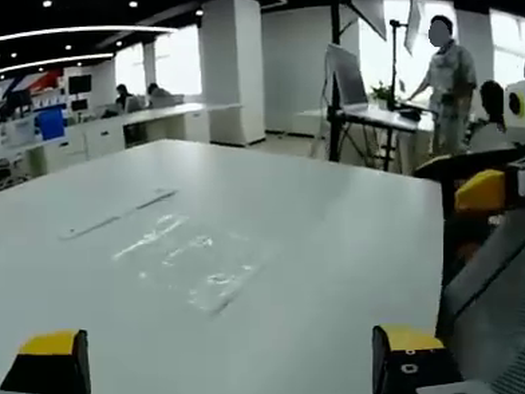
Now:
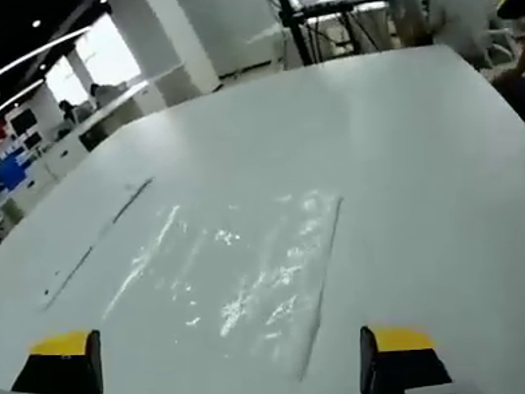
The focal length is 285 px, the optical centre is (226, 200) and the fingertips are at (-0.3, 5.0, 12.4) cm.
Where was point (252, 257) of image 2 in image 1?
[218, 262]
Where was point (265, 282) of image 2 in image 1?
[217, 278]
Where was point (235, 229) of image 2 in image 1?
[217, 243]
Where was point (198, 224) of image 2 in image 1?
[196, 233]
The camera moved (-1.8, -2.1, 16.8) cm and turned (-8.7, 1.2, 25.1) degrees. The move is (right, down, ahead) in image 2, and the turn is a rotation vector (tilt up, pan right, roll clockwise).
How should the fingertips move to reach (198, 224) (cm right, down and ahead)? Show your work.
Same point in image 1: (196, 233)
Lens distortion: too large to triangulate
Estimated depth: about 31.6 cm
Right of the camera = (x - centre x) * depth / focal length = (198 - 226) * 31.6 / 285 = -3.1 cm
Down from the camera = (y - centre y) * depth / focal length = (224 - 200) * 31.6 / 285 = 2.7 cm
Offset = (right, down, depth) - fingertips = (-3.1, 2.7, 31.6) - (-0.3, 5.0, 12.4) = (-2.8, -2.3, 19.2) cm
Between the fingers? no
